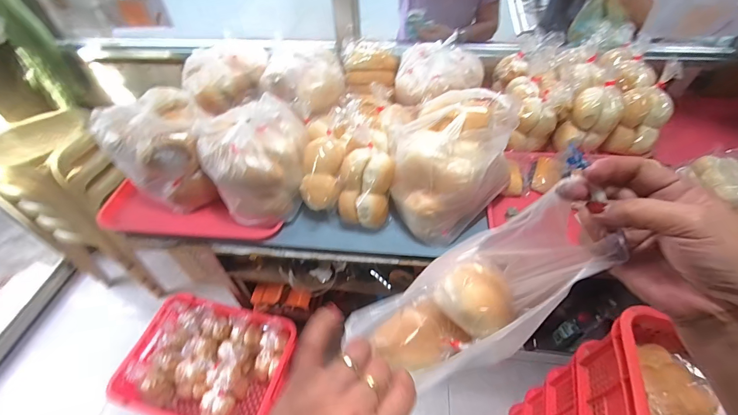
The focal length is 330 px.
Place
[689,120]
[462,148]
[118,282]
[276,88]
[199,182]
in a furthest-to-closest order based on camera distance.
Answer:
[118,282] > [689,120] > [276,88] > [199,182] > [462,148]

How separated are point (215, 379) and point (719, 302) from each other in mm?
1255

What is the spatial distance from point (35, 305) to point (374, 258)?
5.132 feet

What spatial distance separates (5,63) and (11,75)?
0.037 meters

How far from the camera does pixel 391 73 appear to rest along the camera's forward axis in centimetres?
92.9

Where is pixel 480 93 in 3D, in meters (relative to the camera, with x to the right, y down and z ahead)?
(0.215, -0.220, 0.640)

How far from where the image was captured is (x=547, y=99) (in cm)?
73.4

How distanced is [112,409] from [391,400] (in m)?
1.433

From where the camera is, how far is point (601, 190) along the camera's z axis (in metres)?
0.247

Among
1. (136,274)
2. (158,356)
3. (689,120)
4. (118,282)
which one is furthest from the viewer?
(118,282)

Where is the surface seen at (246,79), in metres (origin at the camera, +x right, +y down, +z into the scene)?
(-0.322, -0.335, 0.868)

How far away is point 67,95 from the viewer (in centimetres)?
118.8

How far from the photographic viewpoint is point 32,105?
114.2 cm

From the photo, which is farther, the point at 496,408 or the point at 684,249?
the point at 496,408

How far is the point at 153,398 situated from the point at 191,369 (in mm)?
168

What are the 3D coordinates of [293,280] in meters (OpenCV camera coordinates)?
(-0.241, 0.231, 1.055)

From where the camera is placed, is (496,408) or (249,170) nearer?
(249,170)

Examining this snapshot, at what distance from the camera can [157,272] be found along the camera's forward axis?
1.430 meters

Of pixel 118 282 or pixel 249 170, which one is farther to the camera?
pixel 118 282

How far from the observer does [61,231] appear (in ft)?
3.891

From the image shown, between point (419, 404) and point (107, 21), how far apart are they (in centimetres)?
161.3

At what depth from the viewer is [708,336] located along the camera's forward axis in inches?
8.15

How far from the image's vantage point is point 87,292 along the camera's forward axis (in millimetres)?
1453
